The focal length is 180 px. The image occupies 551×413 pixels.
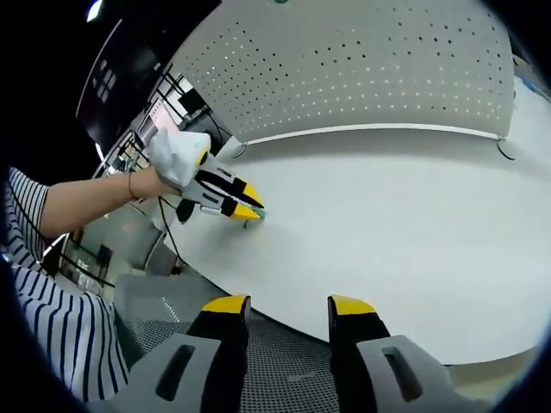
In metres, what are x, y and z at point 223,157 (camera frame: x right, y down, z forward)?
(-0.217, -0.188, 0.583)

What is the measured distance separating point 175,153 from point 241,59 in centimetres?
26.6

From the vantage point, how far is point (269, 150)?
1.462 ft

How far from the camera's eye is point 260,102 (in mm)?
368

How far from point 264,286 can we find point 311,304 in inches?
2.92

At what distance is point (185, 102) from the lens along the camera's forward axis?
2.21 m

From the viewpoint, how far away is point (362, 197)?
9.63 inches

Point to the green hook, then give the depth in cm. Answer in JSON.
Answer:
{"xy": [257, 213], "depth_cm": 30.6}

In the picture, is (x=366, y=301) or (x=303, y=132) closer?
(x=366, y=301)

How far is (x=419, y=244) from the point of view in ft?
0.56

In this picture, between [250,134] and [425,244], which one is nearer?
[425,244]

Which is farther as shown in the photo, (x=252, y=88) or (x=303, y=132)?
(x=303, y=132)

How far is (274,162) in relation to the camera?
0.40 metres

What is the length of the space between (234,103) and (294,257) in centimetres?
39.9

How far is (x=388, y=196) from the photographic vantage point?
22.3cm

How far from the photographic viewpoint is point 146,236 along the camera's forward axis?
1311 mm

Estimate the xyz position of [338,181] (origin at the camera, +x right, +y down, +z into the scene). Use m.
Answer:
(0.084, -0.047, 0.282)

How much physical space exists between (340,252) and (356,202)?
0.08 m

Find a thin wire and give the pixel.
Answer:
(502, 151)
